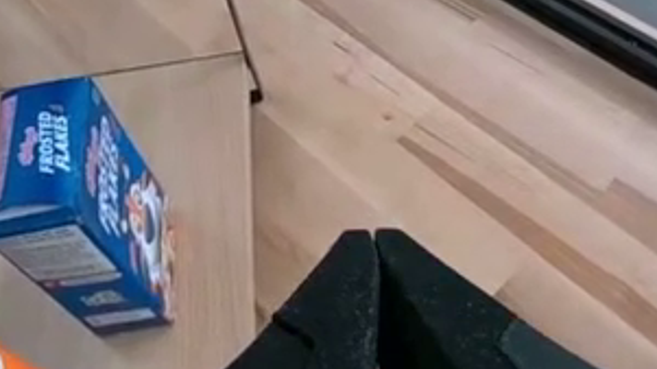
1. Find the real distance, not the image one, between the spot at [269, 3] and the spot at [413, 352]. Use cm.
49.7 cm
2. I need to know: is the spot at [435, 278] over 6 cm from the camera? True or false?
true
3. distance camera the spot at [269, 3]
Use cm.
54.7 cm
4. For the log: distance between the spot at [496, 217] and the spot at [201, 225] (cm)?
17.5 cm
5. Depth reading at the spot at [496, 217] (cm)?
43.0 cm
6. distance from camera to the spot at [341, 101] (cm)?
49.0 cm
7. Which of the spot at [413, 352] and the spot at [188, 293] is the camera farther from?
the spot at [188, 293]
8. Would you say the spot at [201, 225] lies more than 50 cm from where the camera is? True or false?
false
